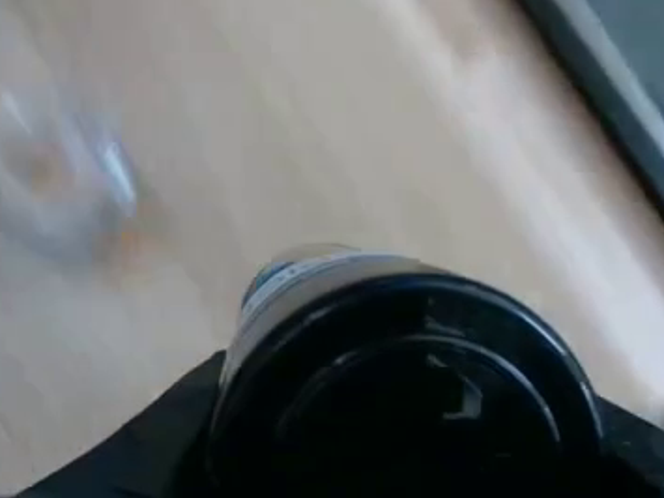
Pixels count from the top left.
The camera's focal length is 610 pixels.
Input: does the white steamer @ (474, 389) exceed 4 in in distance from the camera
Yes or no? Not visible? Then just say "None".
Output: None
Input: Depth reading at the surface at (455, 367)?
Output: About 2.7 in.
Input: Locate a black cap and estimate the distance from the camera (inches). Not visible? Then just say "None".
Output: (404, 424), 2.7 in
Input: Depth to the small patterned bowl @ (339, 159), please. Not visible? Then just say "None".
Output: None
